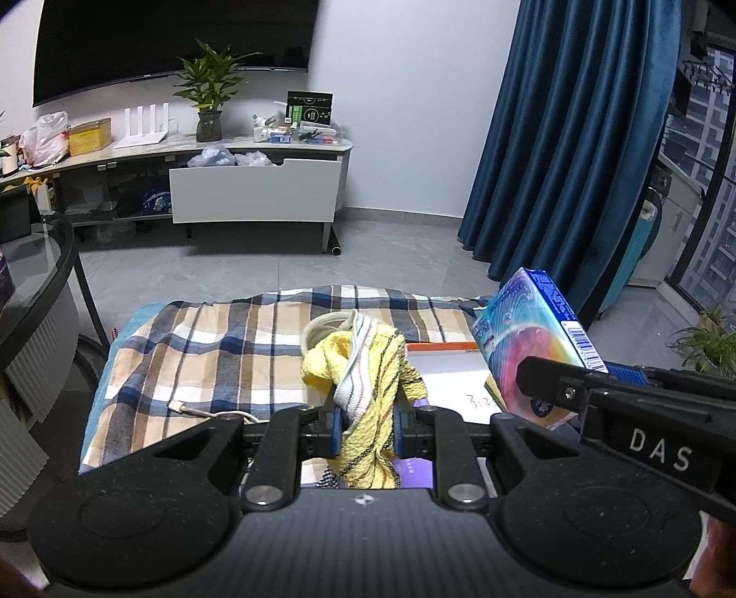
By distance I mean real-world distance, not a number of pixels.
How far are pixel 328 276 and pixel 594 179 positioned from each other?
1.02m

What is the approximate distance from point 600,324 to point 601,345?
204mm

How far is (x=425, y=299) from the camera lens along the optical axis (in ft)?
1.75

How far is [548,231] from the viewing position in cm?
111.5

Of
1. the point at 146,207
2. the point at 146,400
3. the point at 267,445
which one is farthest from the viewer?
the point at 146,207

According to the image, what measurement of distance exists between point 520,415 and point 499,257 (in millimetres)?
1412

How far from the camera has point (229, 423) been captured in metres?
0.09

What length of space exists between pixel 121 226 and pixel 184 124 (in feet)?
1.76

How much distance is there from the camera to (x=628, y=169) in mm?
732

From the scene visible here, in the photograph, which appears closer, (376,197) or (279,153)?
(279,153)

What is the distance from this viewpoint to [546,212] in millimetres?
1137

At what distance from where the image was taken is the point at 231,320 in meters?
0.43

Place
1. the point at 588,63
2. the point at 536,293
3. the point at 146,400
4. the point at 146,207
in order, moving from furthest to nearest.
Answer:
the point at 146,207 > the point at 588,63 > the point at 146,400 > the point at 536,293

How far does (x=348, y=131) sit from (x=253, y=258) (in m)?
0.75

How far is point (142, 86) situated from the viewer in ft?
3.37

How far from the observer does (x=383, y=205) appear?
1.77 meters

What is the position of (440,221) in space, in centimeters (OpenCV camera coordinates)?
(42.5, -52.6, 187.2)

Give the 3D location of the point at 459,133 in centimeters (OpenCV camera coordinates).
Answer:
(47.9, -92.2, 153.7)

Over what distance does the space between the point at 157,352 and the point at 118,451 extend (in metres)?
0.13

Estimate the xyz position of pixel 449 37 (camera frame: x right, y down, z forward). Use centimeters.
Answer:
(39.5, -130.6, 119.3)

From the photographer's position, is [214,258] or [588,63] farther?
[214,258]

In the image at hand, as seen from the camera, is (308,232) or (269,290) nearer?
(269,290)

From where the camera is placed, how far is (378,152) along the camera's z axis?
156.1cm
